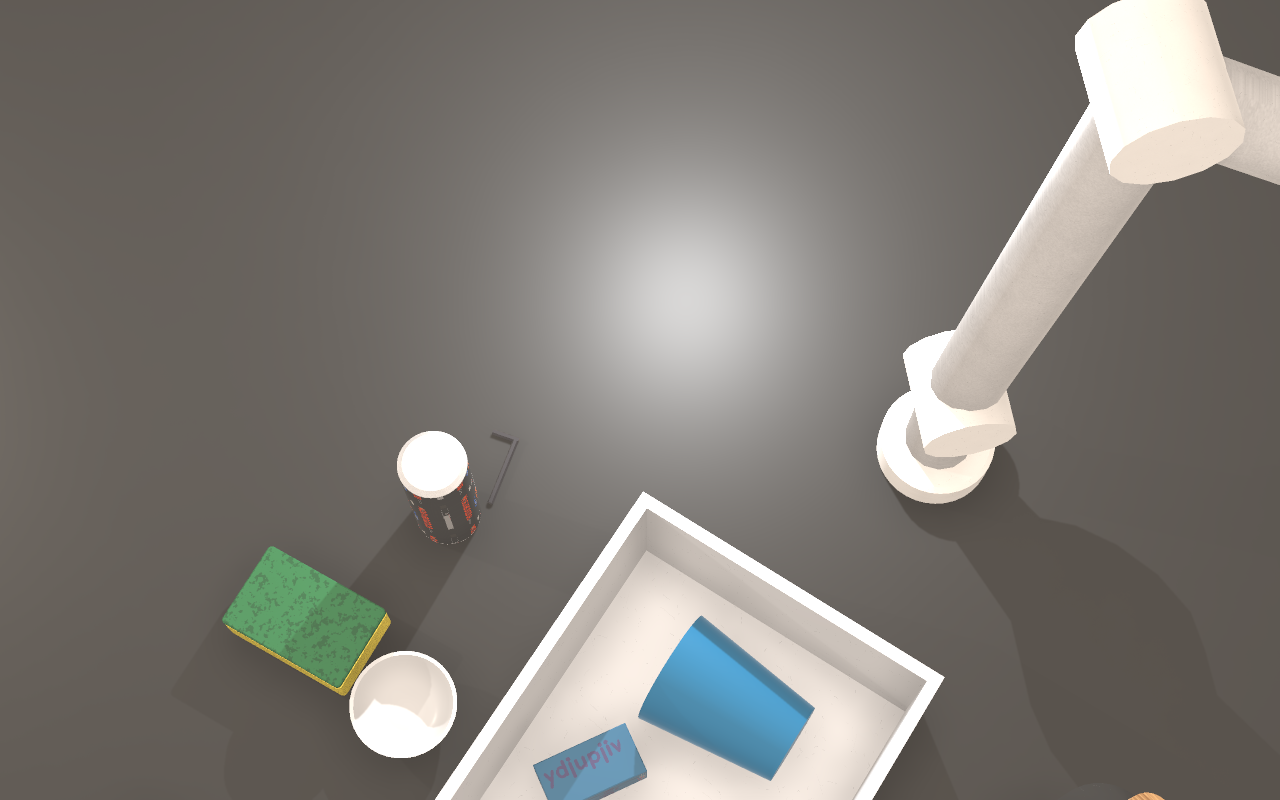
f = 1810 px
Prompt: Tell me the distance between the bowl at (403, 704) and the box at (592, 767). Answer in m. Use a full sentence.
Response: From the bowl at (403, 704) to the box at (592, 767) it is 0.16 metres.

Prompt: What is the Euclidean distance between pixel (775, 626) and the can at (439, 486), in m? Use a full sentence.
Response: A straight line from pixel (775, 626) to the can at (439, 486) would be 0.29 metres long.

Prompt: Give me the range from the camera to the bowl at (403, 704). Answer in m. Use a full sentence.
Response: The camera's distance to the bowl at (403, 704) comes out to 1.42 metres.

